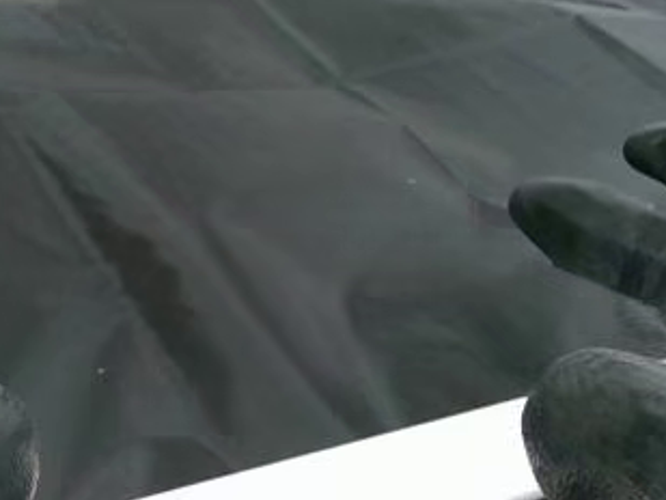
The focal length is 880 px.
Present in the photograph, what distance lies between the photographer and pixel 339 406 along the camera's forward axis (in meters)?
0.28

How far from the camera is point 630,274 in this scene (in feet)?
0.98

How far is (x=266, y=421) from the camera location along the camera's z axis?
271 mm

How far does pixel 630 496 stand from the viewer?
8.5 cm

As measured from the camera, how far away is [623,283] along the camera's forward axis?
0.30 metres

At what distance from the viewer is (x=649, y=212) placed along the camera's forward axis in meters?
0.30

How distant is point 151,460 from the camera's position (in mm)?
250
